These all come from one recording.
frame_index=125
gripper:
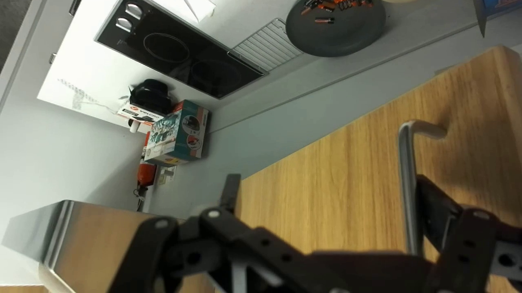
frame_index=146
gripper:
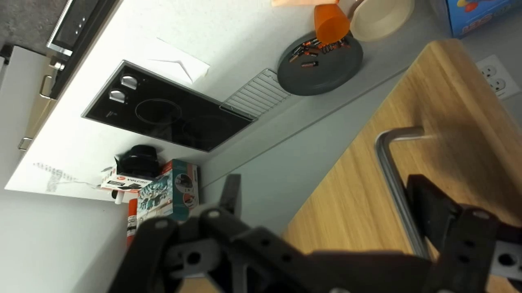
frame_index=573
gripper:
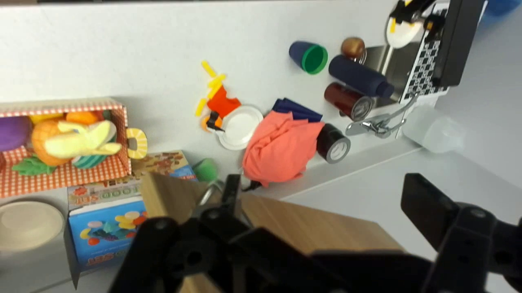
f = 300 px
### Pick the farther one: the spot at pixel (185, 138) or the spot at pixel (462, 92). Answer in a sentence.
As for the spot at pixel (185, 138) and the spot at pixel (462, 92), the farther away is the spot at pixel (462, 92).

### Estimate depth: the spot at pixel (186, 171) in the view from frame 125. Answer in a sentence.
The depth at the spot at pixel (186, 171) in the view from frame 125 is 144.3 cm.

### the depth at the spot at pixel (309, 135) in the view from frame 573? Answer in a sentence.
The z-distance from the camera to the spot at pixel (309, 135) in the view from frame 573 is 105.0 cm.

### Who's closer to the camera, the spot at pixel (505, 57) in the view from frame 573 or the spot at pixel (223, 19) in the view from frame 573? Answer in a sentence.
Between the spot at pixel (505, 57) in the view from frame 573 and the spot at pixel (223, 19) in the view from frame 573, the one more in the foreground is the spot at pixel (223, 19) in the view from frame 573.

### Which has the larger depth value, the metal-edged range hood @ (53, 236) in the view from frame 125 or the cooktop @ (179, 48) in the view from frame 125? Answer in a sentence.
For the metal-edged range hood @ (53, 236) in the view from frame 125 versus the cooktop @ (179, 48) in the view from frame 125, the deeper object is the cooktop.

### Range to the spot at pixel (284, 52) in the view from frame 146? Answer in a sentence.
Measured from the camera, the spot at pixel (284, 52) in the view from frame 146 is 83.7 cm away.

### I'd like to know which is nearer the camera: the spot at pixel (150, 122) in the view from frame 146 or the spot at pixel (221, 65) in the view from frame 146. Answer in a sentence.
Of the spot at pixel (150, 122) in the view from frame 146 and the spot at pixel (221, 65) in the view from frame 146, the lower depth value goes to the spot at pixel (221, 65) in the view from frame 146.

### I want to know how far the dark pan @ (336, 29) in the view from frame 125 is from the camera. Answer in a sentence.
The picture puts the dark pan @ (336, 29) in the view from frame 125 at a depth of 82.0 cm.

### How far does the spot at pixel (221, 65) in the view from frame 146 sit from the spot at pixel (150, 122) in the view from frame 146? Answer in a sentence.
The distance separating the spot at pixel (150, 122) in the view from frame 146 and the spot at pixel (221, 65) in the view from frame 146 is roughly 35.5 cm.

